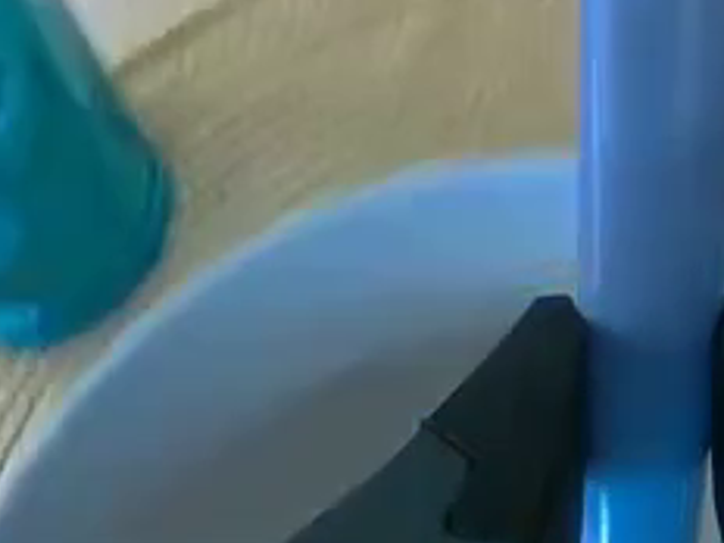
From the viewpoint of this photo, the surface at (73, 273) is 21.4 centimetres away.
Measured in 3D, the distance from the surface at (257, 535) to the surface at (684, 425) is 9.0 centimetres.
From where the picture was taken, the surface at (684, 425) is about 9.5 centimetres away.
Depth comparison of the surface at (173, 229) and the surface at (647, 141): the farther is the surface at (173, 229).
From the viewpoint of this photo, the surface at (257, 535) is 16.8 centimetres away.
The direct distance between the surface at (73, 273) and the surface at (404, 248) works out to 9.1 centimetres.
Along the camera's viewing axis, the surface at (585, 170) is 8.9 centimetres out.
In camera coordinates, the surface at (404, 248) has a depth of 14.7 centimetres.
